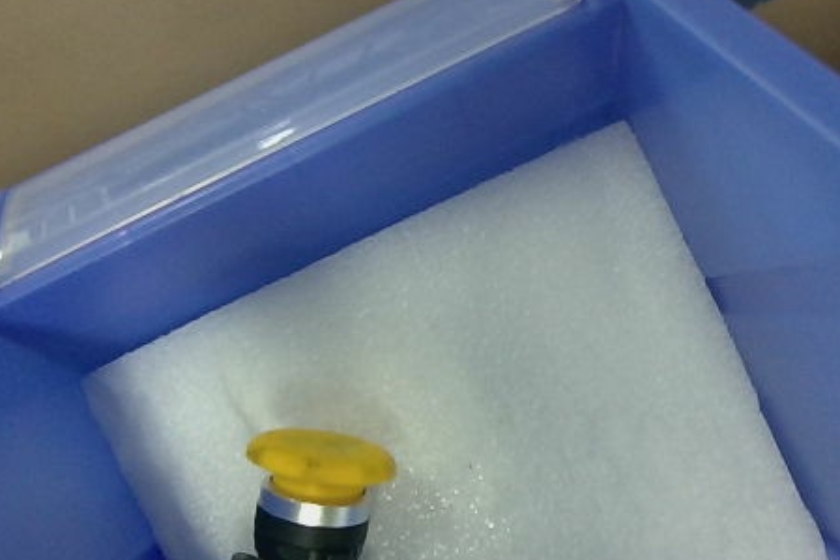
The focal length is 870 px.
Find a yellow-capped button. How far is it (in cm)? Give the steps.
Pixel: (317, 465)
Edges: (250, 460), (393, 474)
Apparent size = √((393 − 250)² + (474 − 460)²) = 144 px
True size ≈ 3.5 cm
Depth = focal length × true size / apparent size = 870 × 3.5 / 144 = 21.1 cm
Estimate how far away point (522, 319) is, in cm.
23.7
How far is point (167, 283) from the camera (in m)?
0.22
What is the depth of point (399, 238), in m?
0.24
